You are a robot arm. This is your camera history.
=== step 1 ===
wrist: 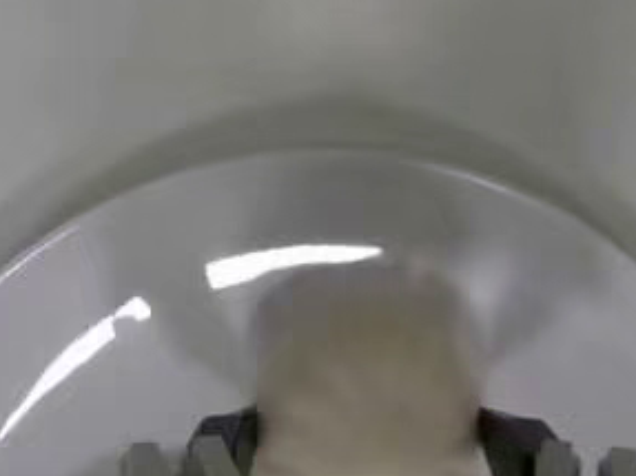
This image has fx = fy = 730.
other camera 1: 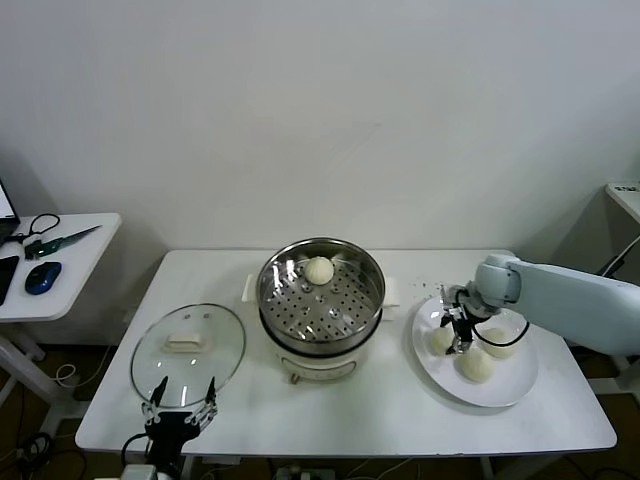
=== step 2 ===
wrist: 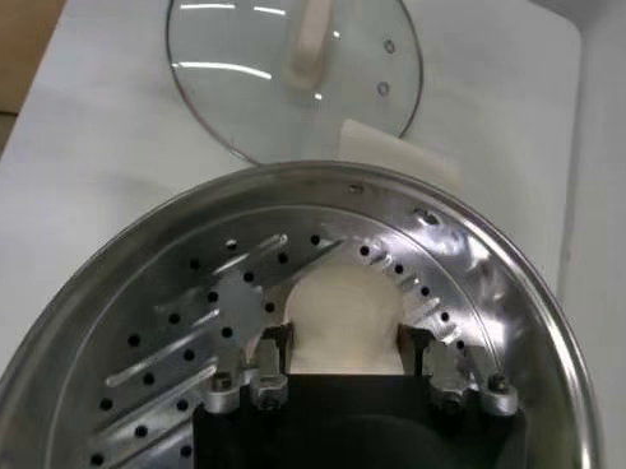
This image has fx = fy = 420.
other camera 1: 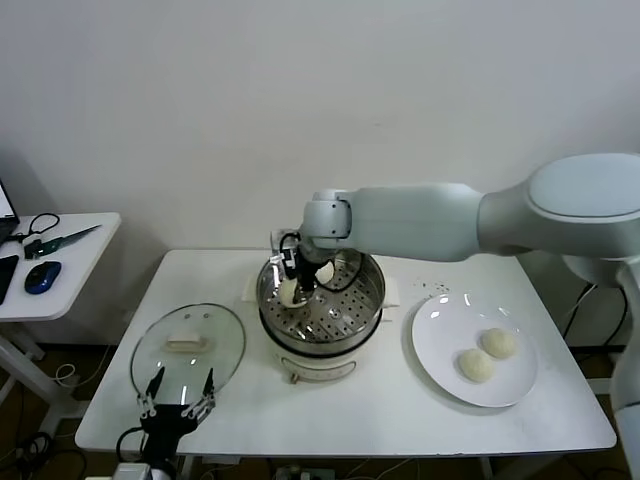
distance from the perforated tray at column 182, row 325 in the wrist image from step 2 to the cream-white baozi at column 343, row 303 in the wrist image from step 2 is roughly 9.7 cm
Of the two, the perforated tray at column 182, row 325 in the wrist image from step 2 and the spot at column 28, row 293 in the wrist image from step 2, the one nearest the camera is the perforated tray at column 182, row 325 in the wrist image from step 2.
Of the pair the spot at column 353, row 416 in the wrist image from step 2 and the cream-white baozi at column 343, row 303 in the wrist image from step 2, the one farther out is the cream-white baozi at column 343, row 303 in the wrist image from step 2.
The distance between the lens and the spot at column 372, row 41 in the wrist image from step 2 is 47.6 cm.
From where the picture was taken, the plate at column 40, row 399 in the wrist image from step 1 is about 23.1 cm away.
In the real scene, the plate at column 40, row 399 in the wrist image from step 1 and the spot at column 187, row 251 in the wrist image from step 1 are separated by 6.6 cm, point to point.
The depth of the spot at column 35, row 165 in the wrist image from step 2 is 38.2 cm.
